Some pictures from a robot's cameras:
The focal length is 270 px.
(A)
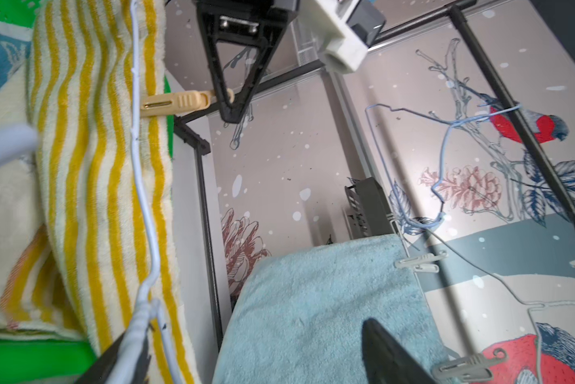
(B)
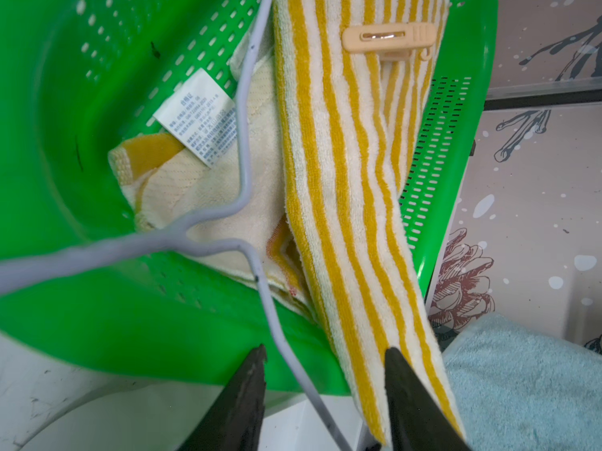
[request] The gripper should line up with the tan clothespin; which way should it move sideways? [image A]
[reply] Left
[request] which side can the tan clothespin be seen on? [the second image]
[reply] Right
